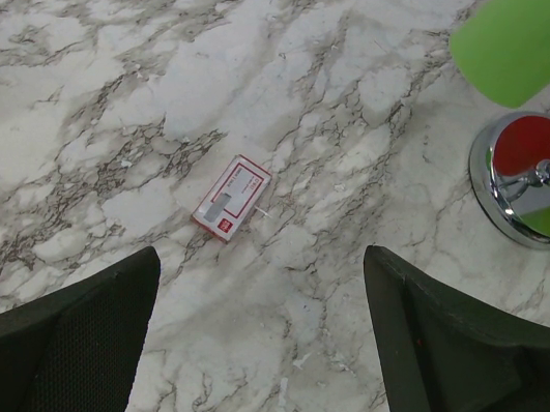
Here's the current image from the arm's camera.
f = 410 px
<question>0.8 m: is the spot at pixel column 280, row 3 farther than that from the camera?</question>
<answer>No.</answer>
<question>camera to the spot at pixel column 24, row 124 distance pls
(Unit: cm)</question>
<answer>Roughly 34.1 cm.</answer>
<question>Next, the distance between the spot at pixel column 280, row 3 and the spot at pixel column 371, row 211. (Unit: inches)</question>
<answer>Roughly 9.2 in.</answer>
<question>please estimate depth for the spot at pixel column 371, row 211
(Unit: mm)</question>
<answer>Roughly 380 mm.</answer>
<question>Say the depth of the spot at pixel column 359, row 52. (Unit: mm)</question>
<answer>Roughly 422 mm.</answer>
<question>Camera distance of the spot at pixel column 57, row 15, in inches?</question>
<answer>Roughly 14.6 in.</answer>
